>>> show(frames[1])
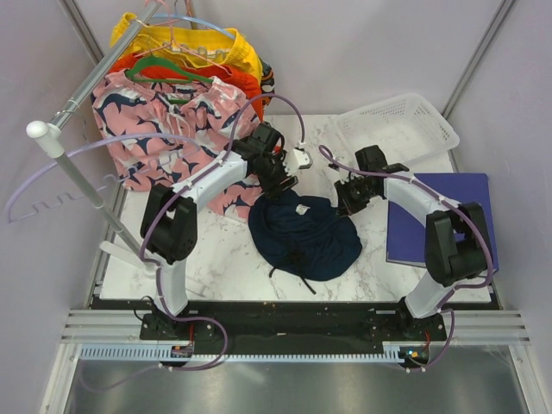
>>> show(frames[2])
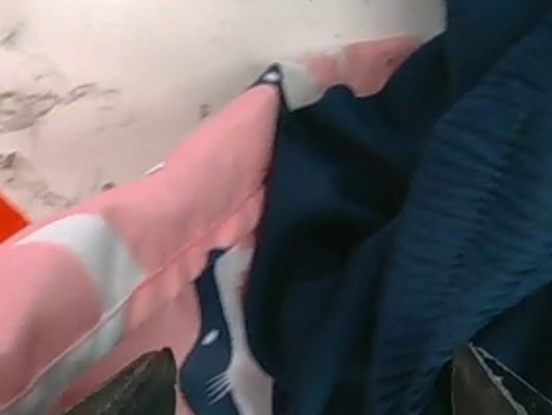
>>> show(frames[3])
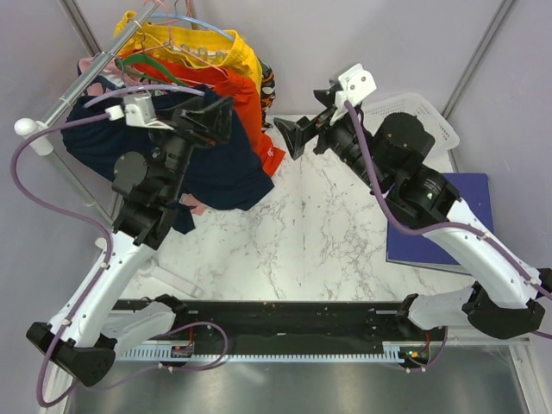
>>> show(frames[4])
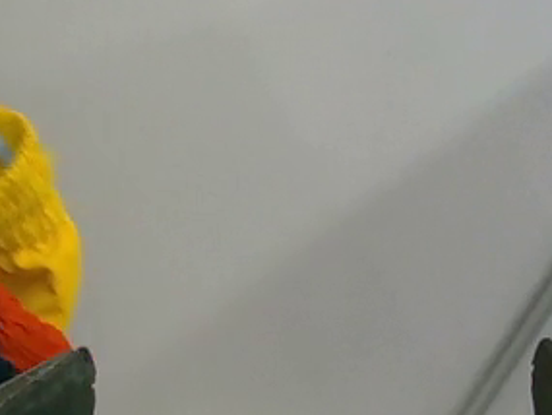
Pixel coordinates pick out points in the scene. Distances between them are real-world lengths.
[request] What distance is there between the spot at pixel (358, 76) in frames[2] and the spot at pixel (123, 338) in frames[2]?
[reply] 4.0 inches
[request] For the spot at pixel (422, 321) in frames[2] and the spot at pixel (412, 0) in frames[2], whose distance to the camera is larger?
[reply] the spot at pixel (412, 0) in frames[2]
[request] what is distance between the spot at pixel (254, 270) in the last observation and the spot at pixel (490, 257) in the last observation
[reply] 12.3 inches
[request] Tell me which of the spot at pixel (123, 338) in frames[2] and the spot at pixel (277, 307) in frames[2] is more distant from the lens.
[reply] the spot at pixel (277, 307) in frames[2]
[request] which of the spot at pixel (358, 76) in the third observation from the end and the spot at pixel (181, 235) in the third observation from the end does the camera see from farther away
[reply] the spot at pixel (358, 76) in the third observation from the end
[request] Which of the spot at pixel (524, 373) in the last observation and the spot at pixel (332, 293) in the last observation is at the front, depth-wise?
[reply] the spot at pixel (332, 293) in the last observation
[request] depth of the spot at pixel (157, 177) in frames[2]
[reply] 6.1 inches
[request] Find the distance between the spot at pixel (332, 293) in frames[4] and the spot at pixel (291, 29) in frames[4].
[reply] 11.4 inches
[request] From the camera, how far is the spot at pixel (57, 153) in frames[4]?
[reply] 23.5 inches
